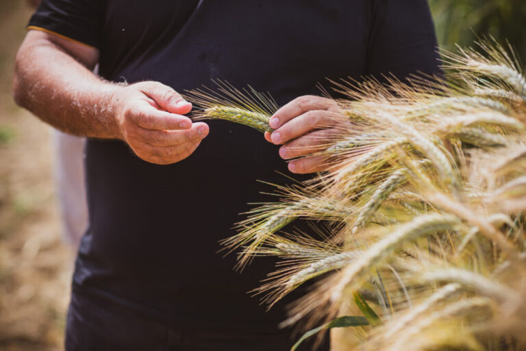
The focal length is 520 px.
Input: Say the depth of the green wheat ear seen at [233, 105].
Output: Roughly 26.8 in from the viewpoint.
